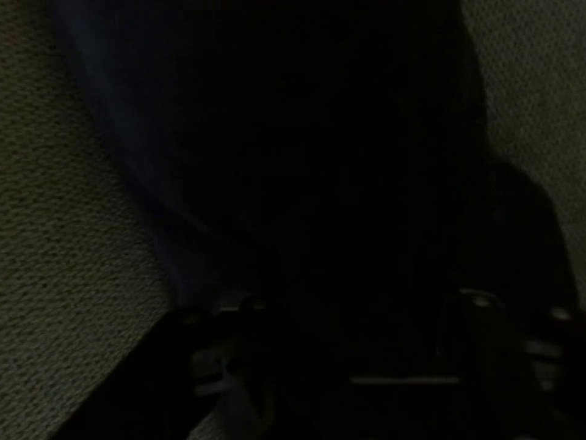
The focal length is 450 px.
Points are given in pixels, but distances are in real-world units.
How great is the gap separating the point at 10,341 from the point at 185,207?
0.244 ft

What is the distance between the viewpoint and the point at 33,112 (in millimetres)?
159

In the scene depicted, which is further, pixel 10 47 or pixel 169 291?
pixel 169 291

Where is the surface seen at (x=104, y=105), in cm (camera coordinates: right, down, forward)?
(-6.9, -4.2, 16.0)

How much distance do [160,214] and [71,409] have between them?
0.08m

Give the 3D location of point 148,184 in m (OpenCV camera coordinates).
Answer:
(-0.055, -0.013, 0.165)

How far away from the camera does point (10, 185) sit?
0.492 feet

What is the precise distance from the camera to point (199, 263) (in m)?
0.17

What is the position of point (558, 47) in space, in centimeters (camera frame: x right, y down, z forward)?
(12.8, -8.4, 22.7)

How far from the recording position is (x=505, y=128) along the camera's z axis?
0.793 ft

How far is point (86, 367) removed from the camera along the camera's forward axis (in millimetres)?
165

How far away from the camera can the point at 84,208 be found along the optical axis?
6.65 inches

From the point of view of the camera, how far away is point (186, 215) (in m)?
0.16

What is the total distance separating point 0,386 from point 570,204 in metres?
0.27

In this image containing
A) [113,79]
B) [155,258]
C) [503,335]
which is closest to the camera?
[503,335]

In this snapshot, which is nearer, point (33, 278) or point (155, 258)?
point (33, 278)

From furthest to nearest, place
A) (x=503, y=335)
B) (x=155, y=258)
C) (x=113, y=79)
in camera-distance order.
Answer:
(x=155, y=258) → (x=113, y=79) → (x=503, y=335)

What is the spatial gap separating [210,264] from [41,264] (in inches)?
2.39

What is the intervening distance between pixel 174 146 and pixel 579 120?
20.1 cm

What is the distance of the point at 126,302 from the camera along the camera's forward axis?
0.587 feet

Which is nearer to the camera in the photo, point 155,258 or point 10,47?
point 10,47

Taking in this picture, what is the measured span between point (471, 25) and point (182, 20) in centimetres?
15.5

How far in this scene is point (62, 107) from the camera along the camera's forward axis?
16.8cm
